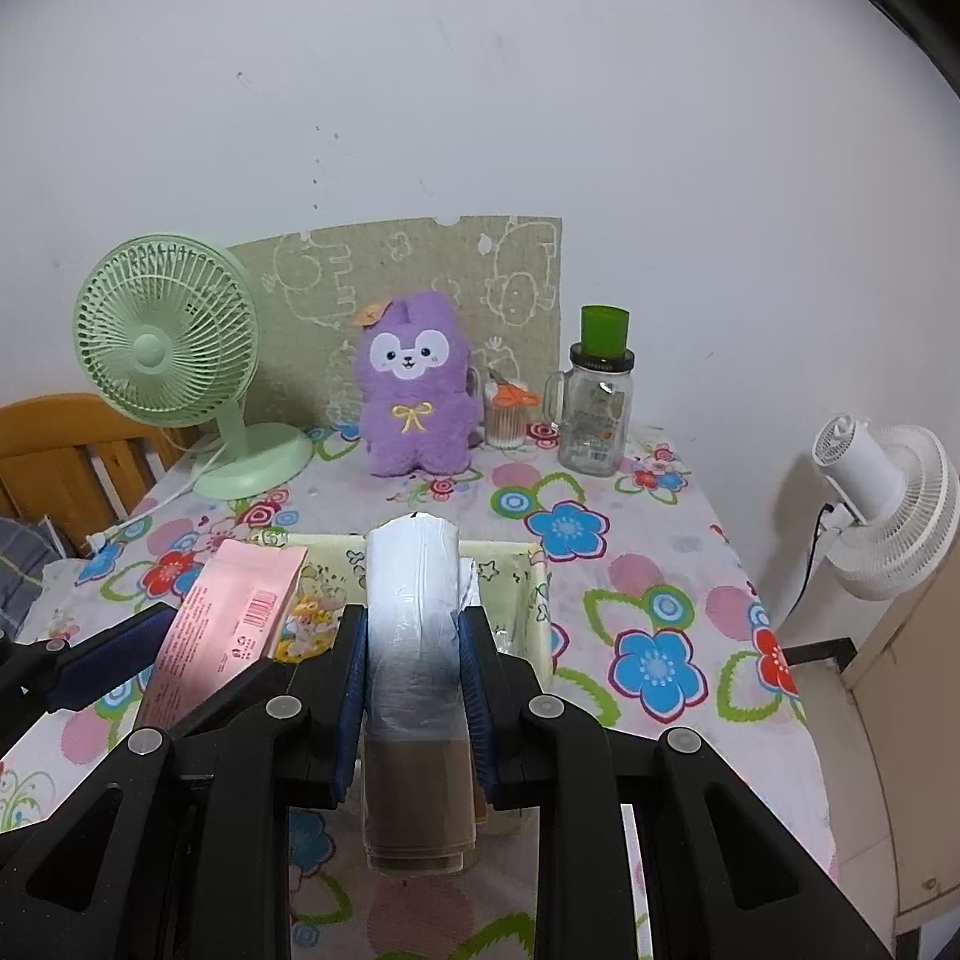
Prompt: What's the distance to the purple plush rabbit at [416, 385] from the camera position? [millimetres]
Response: 487 mm.

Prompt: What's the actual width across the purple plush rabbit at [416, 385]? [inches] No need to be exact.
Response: 5 in.

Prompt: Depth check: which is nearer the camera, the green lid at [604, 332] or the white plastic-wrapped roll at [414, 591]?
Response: The white plastic-wrapped roll.

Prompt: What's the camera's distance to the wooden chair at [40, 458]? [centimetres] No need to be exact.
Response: 73 cm.

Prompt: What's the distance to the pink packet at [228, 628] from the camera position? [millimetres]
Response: 134 mm.

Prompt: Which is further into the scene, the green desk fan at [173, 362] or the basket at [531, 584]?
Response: The green desk fan.

